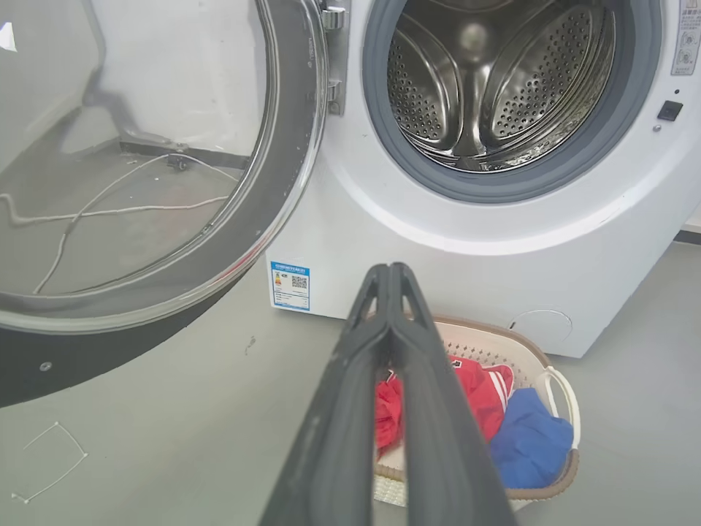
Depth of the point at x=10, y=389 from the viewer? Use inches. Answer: 11.8in
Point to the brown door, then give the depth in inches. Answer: I can't see the brown door here.
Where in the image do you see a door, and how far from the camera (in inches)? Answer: x=280, y=183, 13.6in
